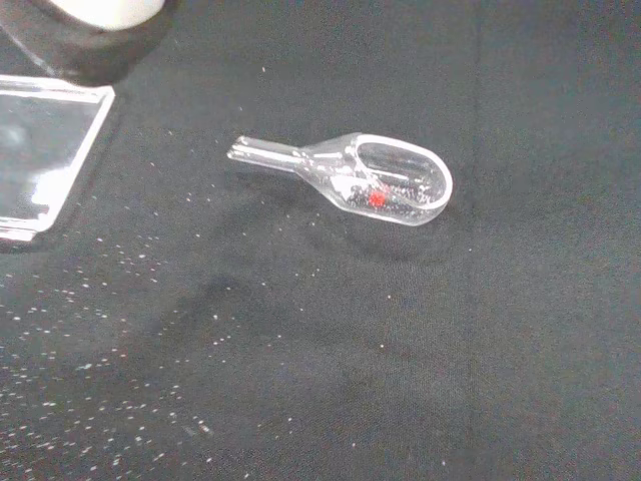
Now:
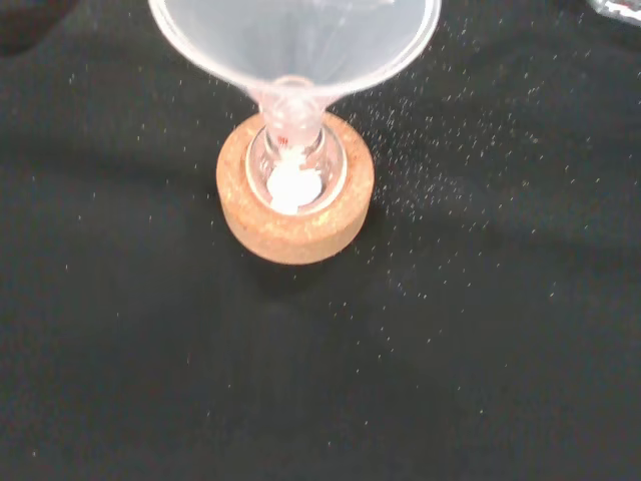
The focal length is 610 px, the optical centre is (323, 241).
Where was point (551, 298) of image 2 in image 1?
out of view
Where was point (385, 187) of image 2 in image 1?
out of view
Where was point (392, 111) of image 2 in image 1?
out of view
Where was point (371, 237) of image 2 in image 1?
out of view
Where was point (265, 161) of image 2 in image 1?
out of view
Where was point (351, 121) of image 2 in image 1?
out of view
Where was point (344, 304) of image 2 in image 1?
out of view
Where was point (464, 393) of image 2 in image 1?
out of view
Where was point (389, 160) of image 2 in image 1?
out of view
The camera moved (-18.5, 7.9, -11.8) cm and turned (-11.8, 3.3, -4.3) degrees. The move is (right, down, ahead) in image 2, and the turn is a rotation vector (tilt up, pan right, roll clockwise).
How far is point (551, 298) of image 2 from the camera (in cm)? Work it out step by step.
In image 1: out of view, so can't triangulate
Depth ≈ 31.7 cm
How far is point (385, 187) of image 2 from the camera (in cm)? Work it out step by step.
In image 1: out of view, so can't triangulate
Depth ≈ 33.7 cm
